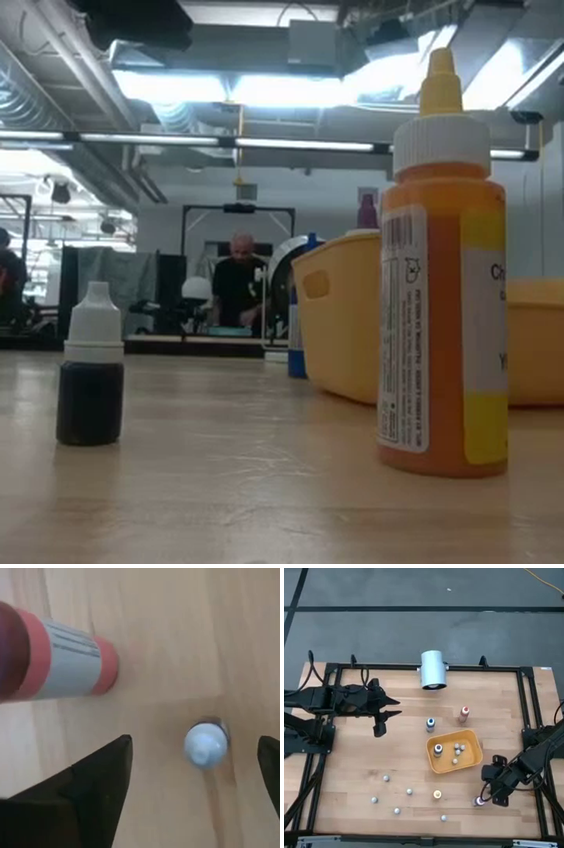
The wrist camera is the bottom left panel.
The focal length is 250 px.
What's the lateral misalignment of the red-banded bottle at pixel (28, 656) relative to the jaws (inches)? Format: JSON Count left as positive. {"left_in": 2.4}
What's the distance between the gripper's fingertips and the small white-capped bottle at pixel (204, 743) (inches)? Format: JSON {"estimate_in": 0.5}
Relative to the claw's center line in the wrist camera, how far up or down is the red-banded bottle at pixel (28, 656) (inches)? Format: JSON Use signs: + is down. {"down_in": -1.6}
